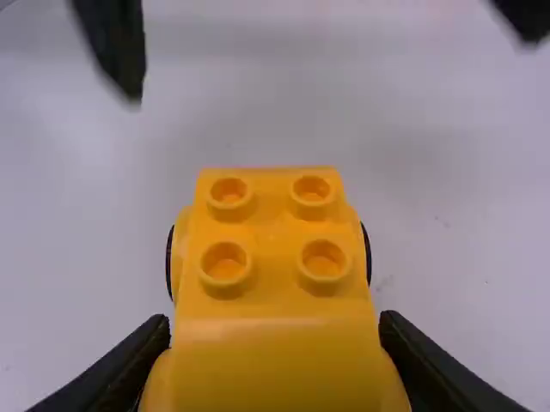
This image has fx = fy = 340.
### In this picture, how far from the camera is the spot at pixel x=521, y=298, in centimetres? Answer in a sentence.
From the lens, the spot at pixel x=521, y=298 is about 11.7 cm away.

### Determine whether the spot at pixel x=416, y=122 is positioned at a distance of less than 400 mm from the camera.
yes

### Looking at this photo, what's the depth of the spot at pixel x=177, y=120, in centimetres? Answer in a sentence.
The spot at pixel x=177, y=120 lies at roughly 19.2 cm from the camera.

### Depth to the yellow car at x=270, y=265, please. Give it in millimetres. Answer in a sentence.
The camera is separated from the yellow car at x=270, y=265 by 67 mm.

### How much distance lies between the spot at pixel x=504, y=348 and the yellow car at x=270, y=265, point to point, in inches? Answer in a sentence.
The spot at pixel x=504, y=348 and the yellow car at x=270, y=265 sit about 3.5 in from each other.

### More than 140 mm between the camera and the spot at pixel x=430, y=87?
yes

